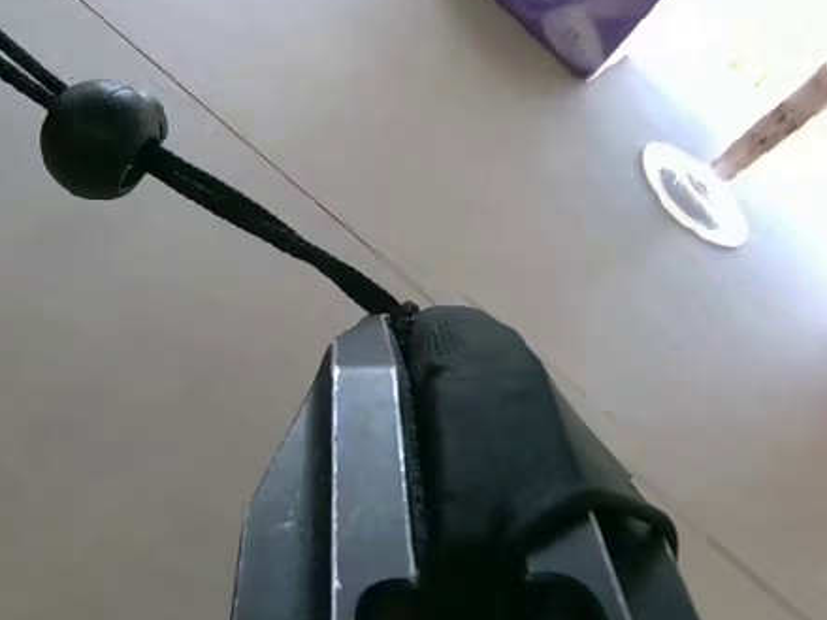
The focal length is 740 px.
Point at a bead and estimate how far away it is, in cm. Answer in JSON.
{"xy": [104, 138], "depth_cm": 10.1}
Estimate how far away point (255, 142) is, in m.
0.210
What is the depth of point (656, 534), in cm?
6.2
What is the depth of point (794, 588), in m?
0.214
